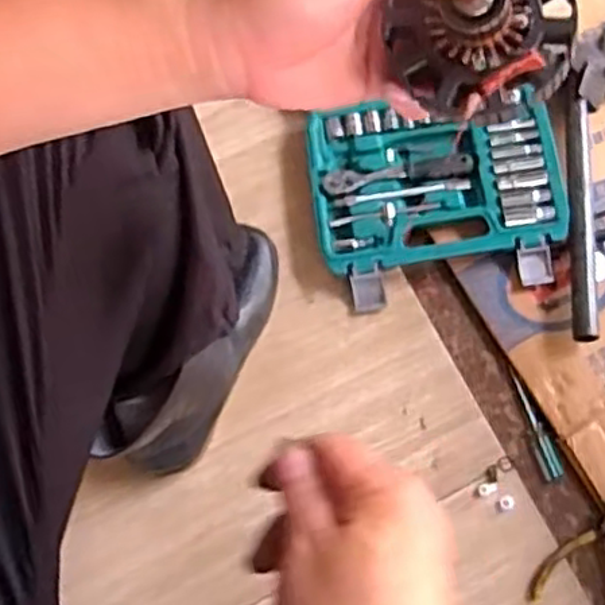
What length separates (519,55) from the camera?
1.031 ft

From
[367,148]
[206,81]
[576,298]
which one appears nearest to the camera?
[206,81]

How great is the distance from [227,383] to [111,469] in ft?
0.457

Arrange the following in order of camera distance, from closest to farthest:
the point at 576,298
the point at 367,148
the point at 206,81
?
the point at 206,81, the point at 576,298, the point at 367,148

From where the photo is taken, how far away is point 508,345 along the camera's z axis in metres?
0.793

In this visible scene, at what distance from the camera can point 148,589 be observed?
779mm

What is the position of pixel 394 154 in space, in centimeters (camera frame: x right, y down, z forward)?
(9.9, -15.5, 85.6)

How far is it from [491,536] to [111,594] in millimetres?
343

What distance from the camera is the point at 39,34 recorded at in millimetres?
335

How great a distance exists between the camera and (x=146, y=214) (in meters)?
0.486

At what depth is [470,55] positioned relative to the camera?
0.318m

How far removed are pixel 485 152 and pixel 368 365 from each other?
0.250 meters

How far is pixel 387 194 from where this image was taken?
841 mm

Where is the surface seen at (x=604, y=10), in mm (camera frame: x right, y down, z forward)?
(348, -338, 899)

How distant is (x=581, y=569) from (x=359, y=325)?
0.312m

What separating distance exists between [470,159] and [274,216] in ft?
0.705

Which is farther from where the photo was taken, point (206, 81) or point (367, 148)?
point (367, 148)

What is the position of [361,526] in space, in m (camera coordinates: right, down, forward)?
(0.024, 0.083, 0.310)

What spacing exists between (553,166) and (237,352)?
0.363 metres

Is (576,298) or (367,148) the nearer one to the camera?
(576,298)

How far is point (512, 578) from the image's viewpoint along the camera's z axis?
730 mm

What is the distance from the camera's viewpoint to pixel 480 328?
0.807 meters
